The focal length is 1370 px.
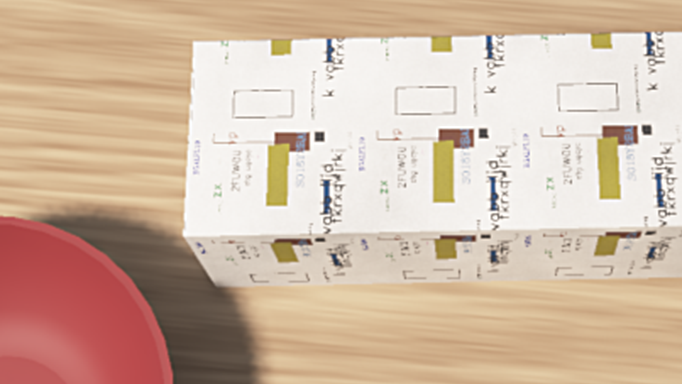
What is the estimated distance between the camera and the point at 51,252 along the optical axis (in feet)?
1.67

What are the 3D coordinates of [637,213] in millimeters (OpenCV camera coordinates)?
(101, 8, 462)

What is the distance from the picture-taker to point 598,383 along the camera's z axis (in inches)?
19.97

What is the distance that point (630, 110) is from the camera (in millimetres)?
475

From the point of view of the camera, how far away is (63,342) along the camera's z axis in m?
0.53

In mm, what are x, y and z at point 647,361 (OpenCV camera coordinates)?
(115, 64, 508)

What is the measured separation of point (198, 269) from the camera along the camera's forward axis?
0.54 metres

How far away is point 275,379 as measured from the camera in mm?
520

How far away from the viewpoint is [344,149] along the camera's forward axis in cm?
48.1

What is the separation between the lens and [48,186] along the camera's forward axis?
1.825 feet
